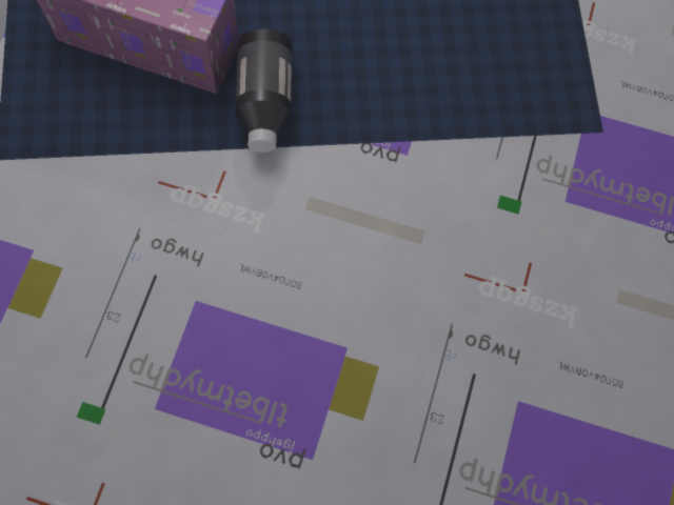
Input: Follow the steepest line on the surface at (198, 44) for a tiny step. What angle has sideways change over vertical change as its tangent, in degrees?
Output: 1
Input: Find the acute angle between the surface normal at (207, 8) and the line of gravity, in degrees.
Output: 0
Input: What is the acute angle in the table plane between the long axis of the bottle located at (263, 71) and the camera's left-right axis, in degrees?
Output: 90
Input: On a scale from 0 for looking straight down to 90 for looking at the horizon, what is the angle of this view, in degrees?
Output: 19
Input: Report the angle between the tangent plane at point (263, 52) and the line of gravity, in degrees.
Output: 89
